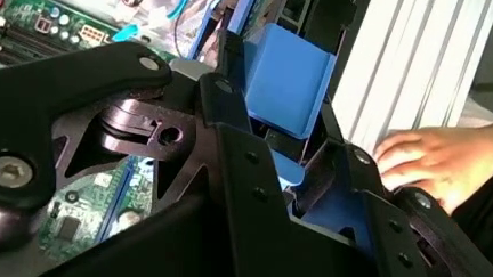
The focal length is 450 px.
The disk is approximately 1.1 inches in width.
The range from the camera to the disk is 5.6 inches.
